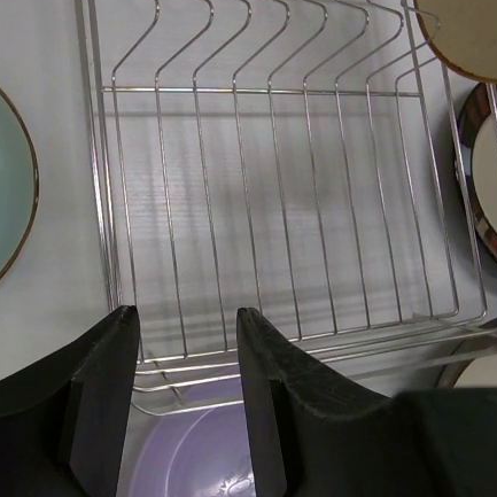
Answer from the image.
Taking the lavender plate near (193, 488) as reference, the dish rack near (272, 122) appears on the right side in the photo.
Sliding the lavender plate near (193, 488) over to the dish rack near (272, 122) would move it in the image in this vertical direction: up.
